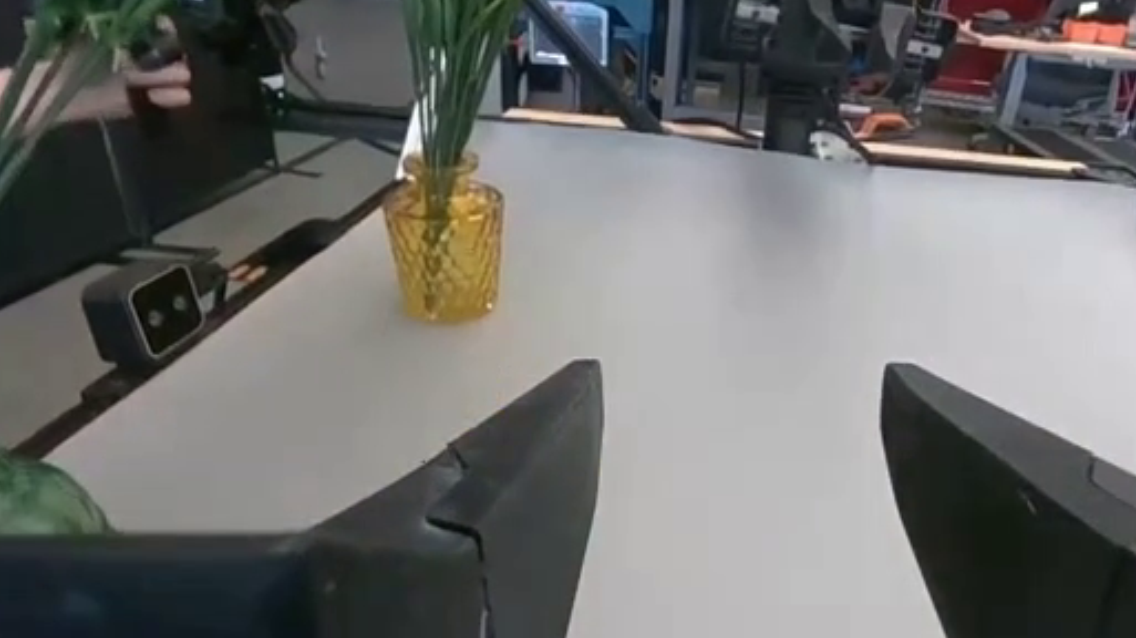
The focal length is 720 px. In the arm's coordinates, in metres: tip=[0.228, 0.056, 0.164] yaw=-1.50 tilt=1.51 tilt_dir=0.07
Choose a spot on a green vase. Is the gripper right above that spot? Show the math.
Green vase: at (25, 501)
Spot straight below the gripper: below the image
Gap right in the image ≈ -0.192 m
Gap up in the image ≈ 0.063 m
Image right, in the arm's axes = (cos(yaw), sin(yaw)) = (cos(-1.50), sin(-1.50)) = (0.071, -0.997)
Image up, in the arm's axes = (-sin(yaw), cos(yaw)) = (0.997, 0.071)
Move = gap right × image right + gap up × image up = -0.192 × (0.071, -0.997) + 0.063 × (0.997, 0.071) = (0.049, 0.196) m
New position = tip + move = (0.228, 0.056) + (0.049, 0.196) = (0.277, 0.252) m
Length of the move = √(0.049² + 0.196²) = 0.202 m
Lined up (within 0.02 m)? 0.202 ≥ 0.02, so no
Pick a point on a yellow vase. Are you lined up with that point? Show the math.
Yellow vase: at (443, 207)
Spot straight below the gripper: below the image
Gap right in the image ≈ -0.149 m
Gap up in the image ≈ 0.317 m
Image right, in the arm's axes = (cos(yaw), sin(yaw)) = (cos(-1.50), sin(-1.50)) = (0.071, -0.997)
Image up, in the arm's axes = (-sin(yaw), cos(yaw)) = (0.997, 0.071)
Move = gap right × image right + gap up × image up = -0.149 × (0.071, -0.997) + 0.317 × (0.997, 0.071) = (0.305, 0.171) m
New position = tip + move = (0.228, 0.056) + (0.305, 0.171) = (0.533, 0.227) m
Length of the move = √(0.305² + 0.171²) = 0.350 m
Lined up (within 0.02 m)? 0.350 ≥ 0.02, so no
